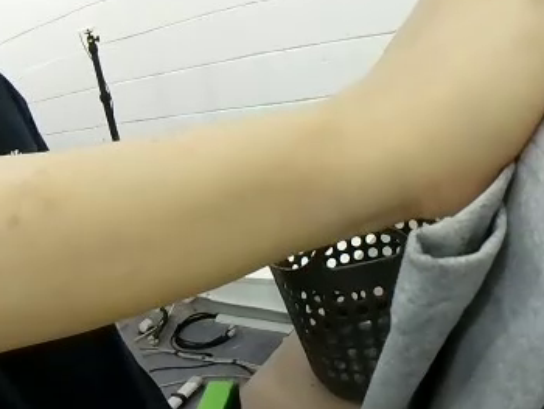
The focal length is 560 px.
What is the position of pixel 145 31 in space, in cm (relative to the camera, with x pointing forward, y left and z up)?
(212.8, 50.6, 68.4)

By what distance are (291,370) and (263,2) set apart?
1446 mm

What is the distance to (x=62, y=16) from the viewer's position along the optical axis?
91.39 inches

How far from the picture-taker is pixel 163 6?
2.049 metres

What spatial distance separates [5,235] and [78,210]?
2.9cm

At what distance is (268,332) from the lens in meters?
2.277

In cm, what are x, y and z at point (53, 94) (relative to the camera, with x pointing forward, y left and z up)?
(253.5, 105.2, 52.9)

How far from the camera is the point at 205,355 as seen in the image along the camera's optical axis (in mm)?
2221

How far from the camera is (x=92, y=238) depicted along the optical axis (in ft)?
0.572

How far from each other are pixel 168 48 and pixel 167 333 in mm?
1222

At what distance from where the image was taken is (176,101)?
2.170m

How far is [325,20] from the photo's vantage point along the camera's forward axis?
1774mm

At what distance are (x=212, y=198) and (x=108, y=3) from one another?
2.262 metres

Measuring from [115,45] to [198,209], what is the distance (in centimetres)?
224.7

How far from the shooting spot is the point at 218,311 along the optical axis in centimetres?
243.2

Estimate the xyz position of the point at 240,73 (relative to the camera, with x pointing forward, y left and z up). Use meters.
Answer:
(1.988, 0.116, 0.470)

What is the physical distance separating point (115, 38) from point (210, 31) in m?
0.483

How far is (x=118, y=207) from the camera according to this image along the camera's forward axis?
0.174 meters
